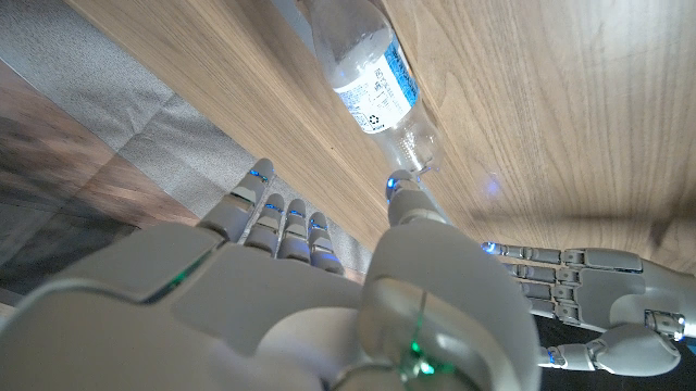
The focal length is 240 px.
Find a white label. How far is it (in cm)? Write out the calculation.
Position in the image: (381, 96)
Edge pixels: (367, 69), (405, 114)
Size in the image = sqrt((405 - 367)^2 + (114 - 69)^2) = 59 px
True size ≈ 5.0 cm
Distance from the camera = focal length * true size / size in the image = 240 * 5.0 / 59 = 20.3 cm
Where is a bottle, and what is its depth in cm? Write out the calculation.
Position in the image: (359, 50)
Edge pixels: (341, 97), (409, 68)
Size in the image = sqrt((409 - 341)^2 + (97 - 68)^2) = 74 px
True size ≈ 6.1 cm
Distance from the camera = focal length * true size / size in the image = 240 * 6.1 / 74 = 19.8 cm
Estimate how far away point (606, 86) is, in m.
0.199
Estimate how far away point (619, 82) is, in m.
0.194
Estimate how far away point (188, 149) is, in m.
0.411
